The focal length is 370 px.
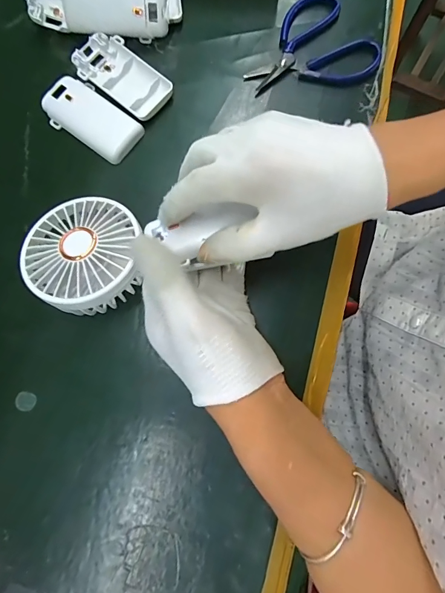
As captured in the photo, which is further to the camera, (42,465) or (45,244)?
(42,465)

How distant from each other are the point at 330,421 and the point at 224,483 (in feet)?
0.55

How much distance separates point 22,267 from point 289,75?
28.5 cm

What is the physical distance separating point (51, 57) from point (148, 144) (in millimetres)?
133

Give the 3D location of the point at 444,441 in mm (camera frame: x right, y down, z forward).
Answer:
(139, 89, 241)

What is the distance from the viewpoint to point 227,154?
0.21 metres

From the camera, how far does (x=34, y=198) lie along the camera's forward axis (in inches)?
12.45

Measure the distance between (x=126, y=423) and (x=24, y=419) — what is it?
3.19 inches

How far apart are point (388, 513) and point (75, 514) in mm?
227

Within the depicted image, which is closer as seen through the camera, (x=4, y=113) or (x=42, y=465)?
(x=42, y=465)

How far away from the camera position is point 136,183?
317mm

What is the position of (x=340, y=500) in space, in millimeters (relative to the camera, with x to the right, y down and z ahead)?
(74, 126, 246)

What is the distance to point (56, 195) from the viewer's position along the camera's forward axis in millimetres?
314

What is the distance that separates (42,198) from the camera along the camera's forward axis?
1.033ft

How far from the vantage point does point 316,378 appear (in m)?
0.30

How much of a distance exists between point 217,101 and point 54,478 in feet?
1.14

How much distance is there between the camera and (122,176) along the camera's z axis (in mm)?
320

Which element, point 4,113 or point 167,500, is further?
point 4,113

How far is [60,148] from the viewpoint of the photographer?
32.4 cm

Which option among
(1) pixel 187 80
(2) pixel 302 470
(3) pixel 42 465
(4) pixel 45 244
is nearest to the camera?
(2) pixel 302 470

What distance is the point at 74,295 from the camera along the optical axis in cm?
25.5

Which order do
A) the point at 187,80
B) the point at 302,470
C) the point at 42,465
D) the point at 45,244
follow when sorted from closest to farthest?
the point at 302,470, the point at 45,244, the point at 42,465, the point at 187,80

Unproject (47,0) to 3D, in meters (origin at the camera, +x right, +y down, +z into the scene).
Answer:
(-0.171, -0.290, 0.329)
